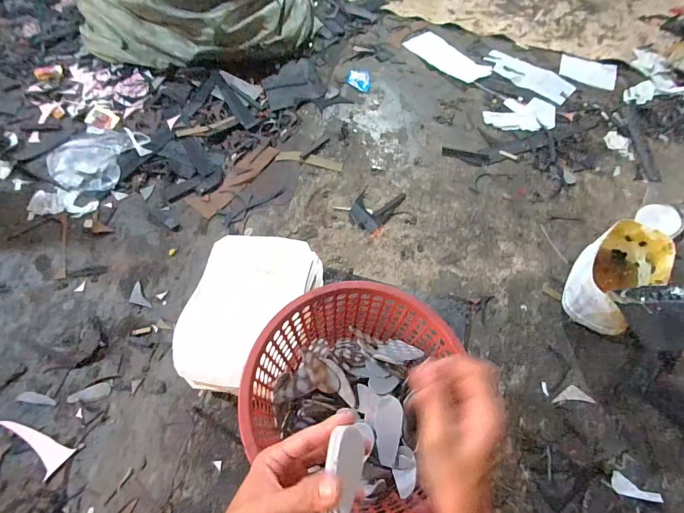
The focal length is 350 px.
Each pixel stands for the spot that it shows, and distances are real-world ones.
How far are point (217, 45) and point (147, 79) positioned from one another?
0.796 feet

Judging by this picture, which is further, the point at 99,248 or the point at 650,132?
the point at 650,132

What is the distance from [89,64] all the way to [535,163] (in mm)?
1354

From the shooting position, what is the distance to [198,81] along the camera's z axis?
106.4 centimetres

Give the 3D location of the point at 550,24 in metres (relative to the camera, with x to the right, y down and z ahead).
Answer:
(0.733, -0.815, 1.243)

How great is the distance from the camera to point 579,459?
1.872 ft

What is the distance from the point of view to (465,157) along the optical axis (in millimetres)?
924

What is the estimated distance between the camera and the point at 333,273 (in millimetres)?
767

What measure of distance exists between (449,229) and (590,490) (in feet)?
1.705

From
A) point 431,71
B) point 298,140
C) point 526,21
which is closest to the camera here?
point 298,140

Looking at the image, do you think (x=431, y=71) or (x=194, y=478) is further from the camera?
(x=431, y=71)

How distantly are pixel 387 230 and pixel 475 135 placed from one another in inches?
15.76

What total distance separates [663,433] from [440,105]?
2.893 ft

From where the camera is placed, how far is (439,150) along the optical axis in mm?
932

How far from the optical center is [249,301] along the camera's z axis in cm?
61.2

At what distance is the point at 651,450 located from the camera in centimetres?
57.9

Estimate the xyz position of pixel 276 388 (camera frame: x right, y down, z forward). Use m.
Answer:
(-0.085, 0.172, 0.462)

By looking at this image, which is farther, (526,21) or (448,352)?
(526,21)

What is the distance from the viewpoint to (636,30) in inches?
49.37

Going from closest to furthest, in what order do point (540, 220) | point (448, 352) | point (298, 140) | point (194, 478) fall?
1. point (448, 352)
2. point (194, 478)
3. point (540, 220)
4. point (298, 140)

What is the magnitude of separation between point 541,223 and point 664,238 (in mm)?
219

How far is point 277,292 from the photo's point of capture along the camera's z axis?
0.621 metres

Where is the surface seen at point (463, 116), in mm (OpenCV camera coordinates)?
(340, -393, 996)
